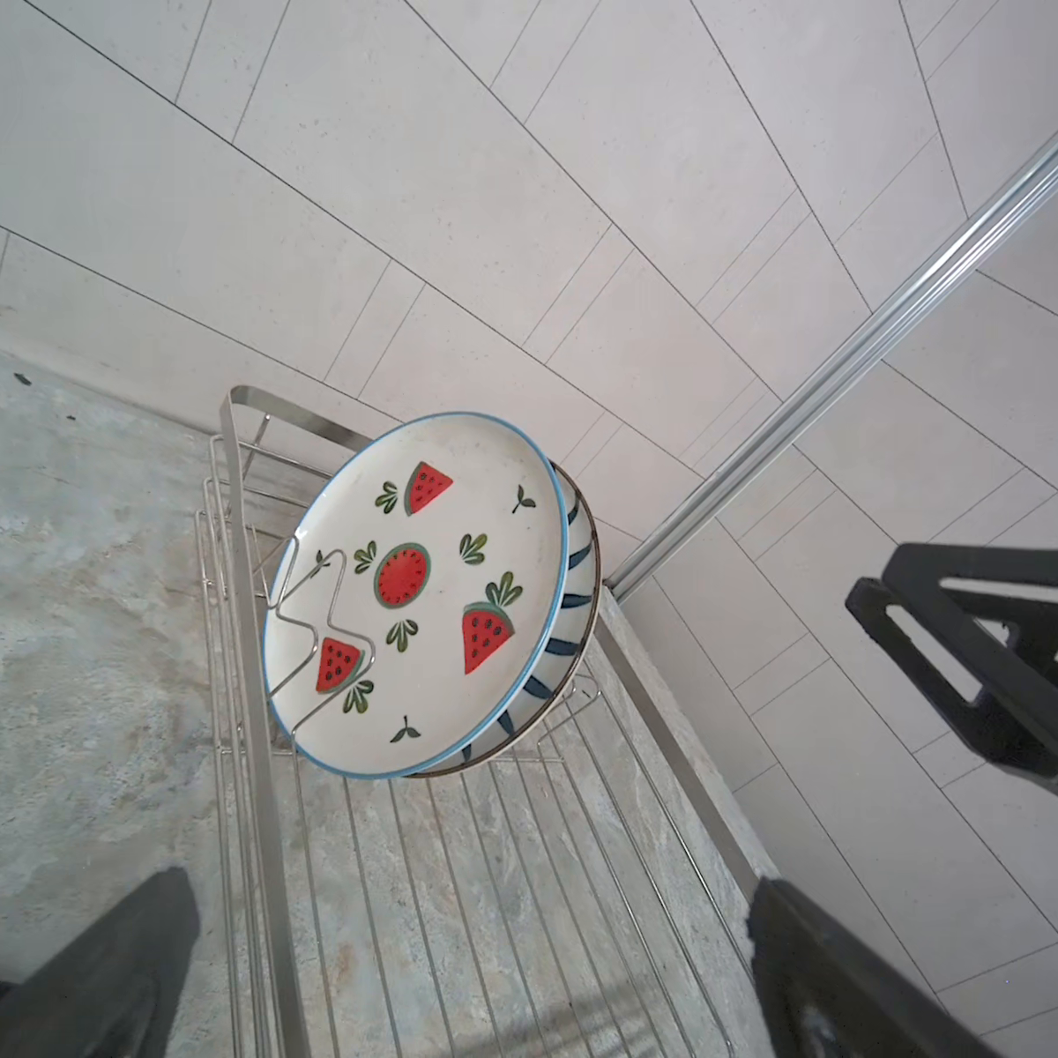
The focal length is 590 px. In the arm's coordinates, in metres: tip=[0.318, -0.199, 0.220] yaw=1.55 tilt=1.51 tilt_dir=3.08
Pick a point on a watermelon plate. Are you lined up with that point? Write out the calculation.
Watermelon plate: pixel (423, 595)
Spot straight below the gripper: below the image
Error right in the image ≈ 0.035 m
Error up in the image ≈ 0.219 m
Image right, in the arm's axes = (cos(yaw), sin(yaw)) = (cos(1.55), sin(1.55)) = (0.021, 1.000)
Image up, in the arm's axes = (-sin(yaw), cos(yaw)) = (-1.000, 0.021)
Move = error right * image right + error up * image up = 0.035 * (0.021, 1.000) + 0.219 * (-1.000, 0.021) = (-0.218, 0.040) m
Target = tip + move = (0.318, -0.199) + (-0.218, 0.040) = (0.100, -0.159) m
Distance to move = sqrt((-0.218)^2 + 0.040^2) = 0.222 m
Lined up (within 0.02 m)? 0.222 >= 0.02, so no
